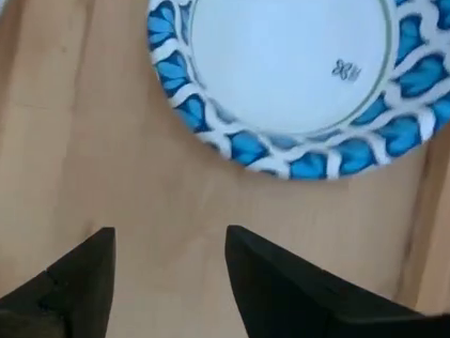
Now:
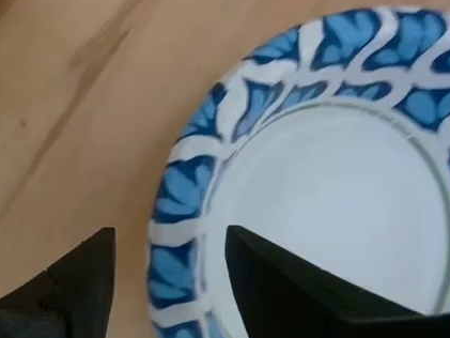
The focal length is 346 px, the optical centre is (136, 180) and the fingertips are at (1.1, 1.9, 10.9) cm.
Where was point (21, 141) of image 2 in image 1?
[67, 60]
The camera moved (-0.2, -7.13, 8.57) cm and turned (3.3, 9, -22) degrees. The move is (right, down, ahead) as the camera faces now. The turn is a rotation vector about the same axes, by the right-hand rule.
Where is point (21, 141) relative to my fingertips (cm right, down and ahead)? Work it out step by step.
Same point in image 1: (67, 60)
Lens distortion: small
Corrected for the turn = (67, 60) rotated by (-3.3, -9, 22) degrees = (60, 50)
Parallax in y = 50 - 141 = -91 px
Pixels from centre = 50 - 180 = -130 px
Depth = (focal length * move down - pixels from centre * move ahead) / parallax = (346 * (-7.13) - (-130) * 8.57) / (-91) = (-2466.98 - (-1114.1)) / (-91) = -1352.88 / (-91) = 14.9 cm
Right of the camera = (x - centre x) * depth / focal length = (21 - 136) * 14.9 / 346 = -5.0 cm
Down from the camera = (y - centre y) * depth / focal length = (141 - 180) * 14.9 / 346 = -1.7 cm
Offset = (right, down, depth) - fingertips = (-5.0, -1.7, 14.9) - (1.1, 1.9, 10.9) = (-6.1, -3.6, 4.0) cm
Between the fingers? no
